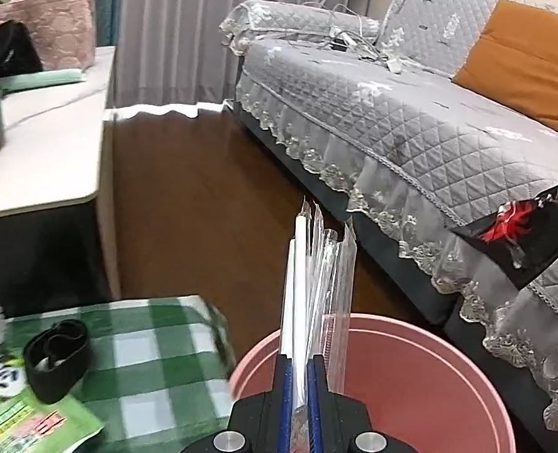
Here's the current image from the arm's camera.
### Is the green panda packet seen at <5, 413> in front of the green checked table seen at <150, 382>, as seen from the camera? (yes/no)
Yes.

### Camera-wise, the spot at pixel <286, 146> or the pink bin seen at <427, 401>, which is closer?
pink bin seen at <427, 401>

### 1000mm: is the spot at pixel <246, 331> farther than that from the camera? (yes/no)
No.

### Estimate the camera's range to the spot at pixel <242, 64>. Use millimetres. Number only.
1532

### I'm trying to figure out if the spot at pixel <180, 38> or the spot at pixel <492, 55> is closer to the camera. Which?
spot at pixel <492, 55>

